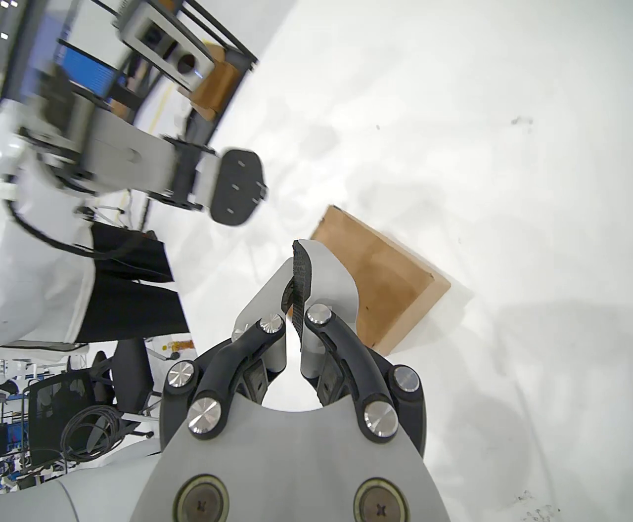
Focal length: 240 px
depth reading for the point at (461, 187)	7.2 inches
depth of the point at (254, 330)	3.3 inches
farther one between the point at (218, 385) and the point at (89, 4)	the point at (89, 4)
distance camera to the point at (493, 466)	5.6 inches
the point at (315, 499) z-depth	1.7 inches
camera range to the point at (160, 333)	30.0 inches
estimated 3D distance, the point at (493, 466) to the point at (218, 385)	8.1 inches
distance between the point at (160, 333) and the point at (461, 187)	34.7 inches
